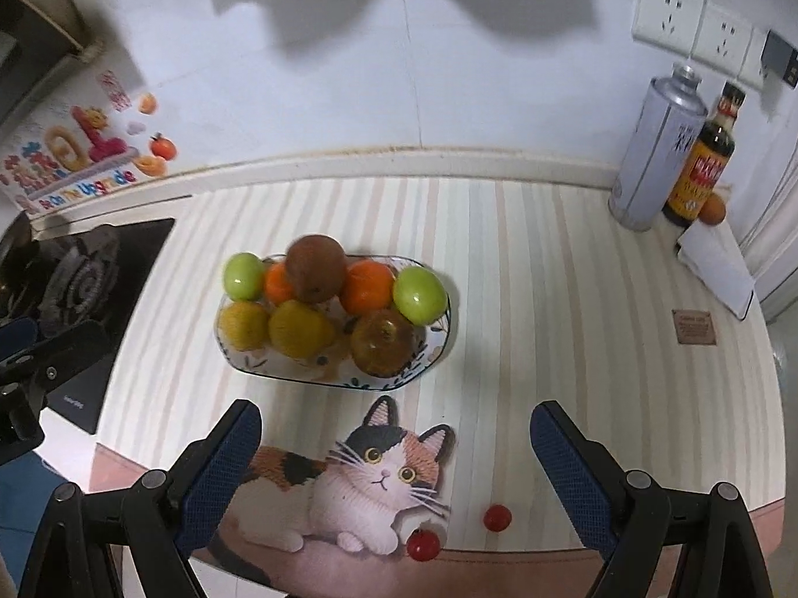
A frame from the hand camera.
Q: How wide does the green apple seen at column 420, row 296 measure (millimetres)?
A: Approx. 49 millimetres.
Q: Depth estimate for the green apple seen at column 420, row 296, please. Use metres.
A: Approx. 0.350 metres.
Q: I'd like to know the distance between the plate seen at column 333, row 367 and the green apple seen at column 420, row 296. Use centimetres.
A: Approx. 12.2 centimetres.
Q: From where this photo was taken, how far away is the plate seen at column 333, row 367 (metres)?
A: Approx. 0.380 metres.
